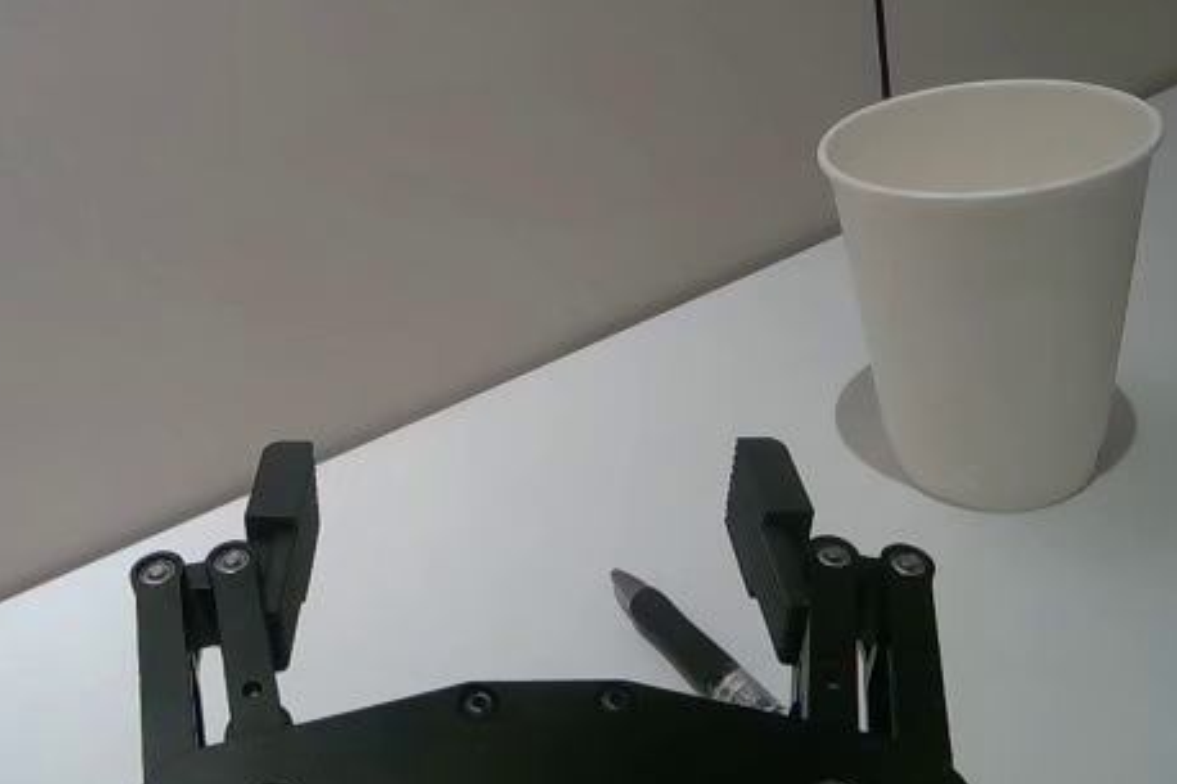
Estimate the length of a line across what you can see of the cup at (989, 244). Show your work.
Real span ≈ 13.3 cm
Edges: (989, 80), (989, 510)
Apparent span = 510 − 80 = 430 px
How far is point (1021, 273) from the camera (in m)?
0.262
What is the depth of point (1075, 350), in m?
0.275
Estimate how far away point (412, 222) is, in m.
0.411
